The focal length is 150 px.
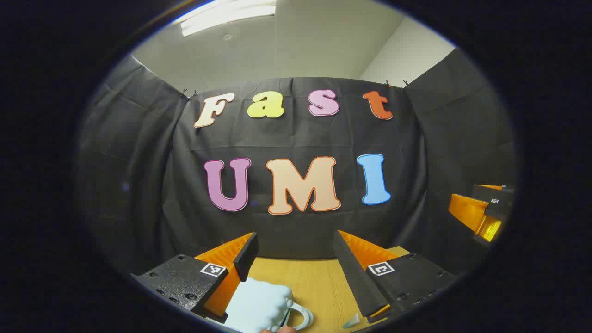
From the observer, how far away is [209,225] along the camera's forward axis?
2.248 ft

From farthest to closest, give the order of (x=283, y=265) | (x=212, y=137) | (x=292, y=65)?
1. (x=292, y=65)
2. (x=212, y=137)
3. (x=283, y=265)

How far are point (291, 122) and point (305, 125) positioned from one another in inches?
3.10

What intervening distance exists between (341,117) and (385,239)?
2.641ft

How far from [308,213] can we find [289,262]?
0.32 metres

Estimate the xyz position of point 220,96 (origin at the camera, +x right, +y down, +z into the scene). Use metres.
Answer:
(-0.522, -0.579, 0.823)

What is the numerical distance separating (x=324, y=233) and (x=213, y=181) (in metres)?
0.64

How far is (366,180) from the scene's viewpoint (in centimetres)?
67.2

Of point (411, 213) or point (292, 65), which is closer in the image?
point (411, 213)

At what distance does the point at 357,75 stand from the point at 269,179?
228.0 cm

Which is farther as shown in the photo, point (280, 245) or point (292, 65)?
point (292, 65)

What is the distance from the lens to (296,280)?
0.44m

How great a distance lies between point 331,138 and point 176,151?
959 millimetres

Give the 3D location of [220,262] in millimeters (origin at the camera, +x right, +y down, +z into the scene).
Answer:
(-56, 79, 79)

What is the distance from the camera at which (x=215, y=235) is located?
0.68 m

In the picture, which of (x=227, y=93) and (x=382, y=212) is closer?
(x=382, y=212)

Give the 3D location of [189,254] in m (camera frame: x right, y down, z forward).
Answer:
(-0.726, 0.660, 0.649)

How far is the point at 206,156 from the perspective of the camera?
0.73 metres

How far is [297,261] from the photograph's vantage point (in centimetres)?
62.8

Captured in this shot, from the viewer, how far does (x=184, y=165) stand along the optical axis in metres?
0.72

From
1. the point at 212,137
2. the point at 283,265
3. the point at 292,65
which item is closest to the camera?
the point at 283,265

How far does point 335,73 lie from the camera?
1.75 m

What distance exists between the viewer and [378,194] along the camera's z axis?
65.8 cm
